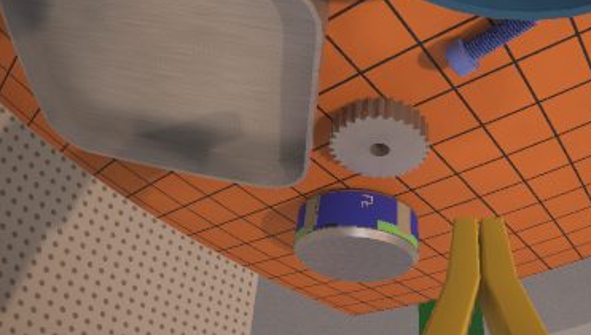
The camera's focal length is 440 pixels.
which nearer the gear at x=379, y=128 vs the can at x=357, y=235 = gear
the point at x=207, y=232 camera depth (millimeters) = 376
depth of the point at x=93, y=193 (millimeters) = 539
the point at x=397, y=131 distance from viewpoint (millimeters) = 214
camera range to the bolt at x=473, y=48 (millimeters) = 169
